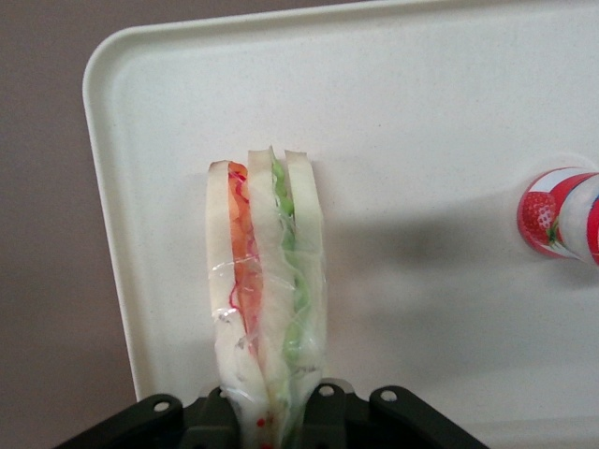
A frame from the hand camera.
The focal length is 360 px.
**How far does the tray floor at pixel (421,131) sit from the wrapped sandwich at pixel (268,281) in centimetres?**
12.6 centimetres

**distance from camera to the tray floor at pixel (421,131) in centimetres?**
20.0 centimetres

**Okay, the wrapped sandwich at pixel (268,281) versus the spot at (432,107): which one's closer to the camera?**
The wrapped sandwich at pixel (268,281)

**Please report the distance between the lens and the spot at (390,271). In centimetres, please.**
21.3 centimetres

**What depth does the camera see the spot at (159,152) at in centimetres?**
20.4 centimetres

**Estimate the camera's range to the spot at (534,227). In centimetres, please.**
18.9 centimetres

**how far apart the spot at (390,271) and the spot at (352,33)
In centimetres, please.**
13.4 centimetres

